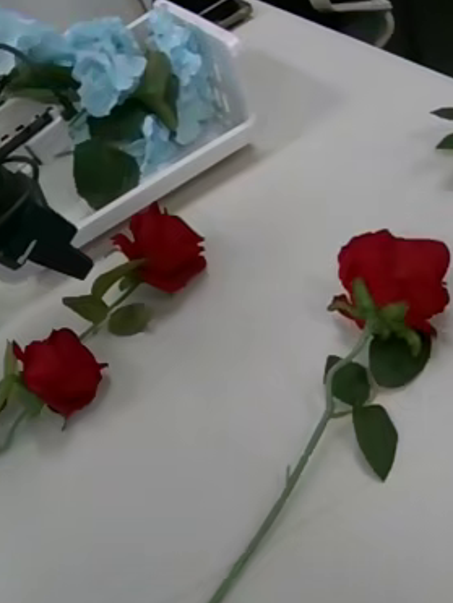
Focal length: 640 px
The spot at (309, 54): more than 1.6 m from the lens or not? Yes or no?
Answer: no
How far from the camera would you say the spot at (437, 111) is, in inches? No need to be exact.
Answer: approximately 26 in
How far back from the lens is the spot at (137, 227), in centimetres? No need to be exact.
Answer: approximately 62 cm
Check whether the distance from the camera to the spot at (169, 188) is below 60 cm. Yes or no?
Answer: no
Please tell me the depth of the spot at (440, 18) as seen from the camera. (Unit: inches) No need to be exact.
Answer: approximately 90 in
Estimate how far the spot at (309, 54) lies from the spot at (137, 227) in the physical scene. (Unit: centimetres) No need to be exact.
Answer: approximately 41 cm
